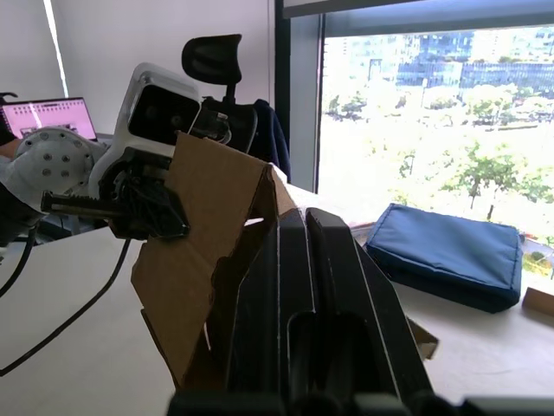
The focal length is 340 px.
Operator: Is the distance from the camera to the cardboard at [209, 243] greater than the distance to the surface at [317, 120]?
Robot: no
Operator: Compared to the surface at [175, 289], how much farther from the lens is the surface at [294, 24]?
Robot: approx. 831 millimetres
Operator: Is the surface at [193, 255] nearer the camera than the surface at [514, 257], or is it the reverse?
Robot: the surface at [193, 255]
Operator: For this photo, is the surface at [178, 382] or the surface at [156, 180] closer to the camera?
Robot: the surface at [178, 382]
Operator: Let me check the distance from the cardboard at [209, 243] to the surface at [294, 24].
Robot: approx. 1007 millimetres
